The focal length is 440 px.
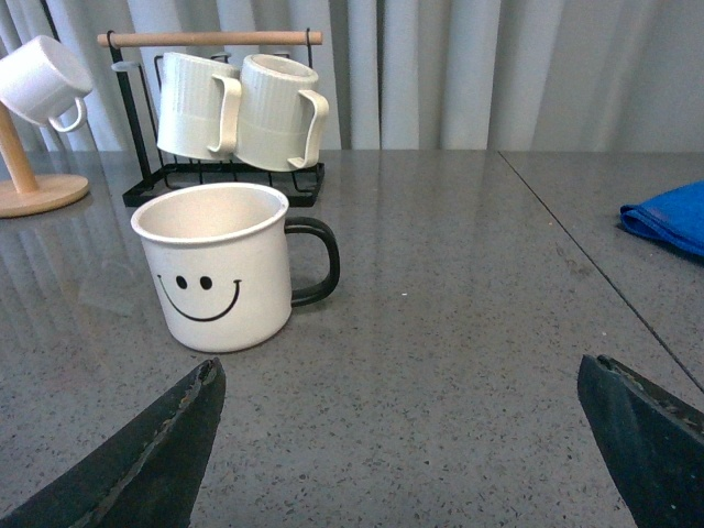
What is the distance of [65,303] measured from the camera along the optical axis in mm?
342

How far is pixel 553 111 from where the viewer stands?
0.697 meters

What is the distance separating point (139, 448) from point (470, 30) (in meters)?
0.705

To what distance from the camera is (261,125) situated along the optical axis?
0.436m

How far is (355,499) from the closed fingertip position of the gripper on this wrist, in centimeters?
13.2

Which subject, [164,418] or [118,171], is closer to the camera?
[164,418]

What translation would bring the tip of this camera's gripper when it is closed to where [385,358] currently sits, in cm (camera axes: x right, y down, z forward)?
(1.4, 3.5, 18.4)

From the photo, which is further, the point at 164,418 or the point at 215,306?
the point at 215,306

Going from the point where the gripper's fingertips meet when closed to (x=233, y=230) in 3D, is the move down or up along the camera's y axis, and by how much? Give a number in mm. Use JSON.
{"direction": "up", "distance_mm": 51}

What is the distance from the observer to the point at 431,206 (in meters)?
0.509

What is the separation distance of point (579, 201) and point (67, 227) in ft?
1.906

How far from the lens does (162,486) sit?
0.242 ft

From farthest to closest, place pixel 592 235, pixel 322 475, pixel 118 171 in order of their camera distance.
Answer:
pixel 118 171
pixel 592 235
pixel 322 475

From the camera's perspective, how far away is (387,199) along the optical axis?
528 mm

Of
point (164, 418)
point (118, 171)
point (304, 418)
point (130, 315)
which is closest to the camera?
point (164, 418)

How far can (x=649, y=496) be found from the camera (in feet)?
0.261

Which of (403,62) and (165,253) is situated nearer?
(165,253)

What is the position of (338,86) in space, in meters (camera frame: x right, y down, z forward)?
(-0.023, -0.293, 0.700)

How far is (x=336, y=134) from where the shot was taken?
0.731m

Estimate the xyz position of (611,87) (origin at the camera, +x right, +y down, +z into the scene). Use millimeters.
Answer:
(406, -286, 681)

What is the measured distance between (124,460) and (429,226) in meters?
0.419

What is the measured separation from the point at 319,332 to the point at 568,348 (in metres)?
0.168

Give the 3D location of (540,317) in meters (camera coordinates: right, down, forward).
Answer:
(0.138, 0.035, 0.321)

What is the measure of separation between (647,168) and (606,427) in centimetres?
67.8

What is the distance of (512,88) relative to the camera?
2.204 feet

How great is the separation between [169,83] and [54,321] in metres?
0.256

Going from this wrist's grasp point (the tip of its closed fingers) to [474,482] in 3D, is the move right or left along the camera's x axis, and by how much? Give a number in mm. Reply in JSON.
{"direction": "right", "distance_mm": 50}
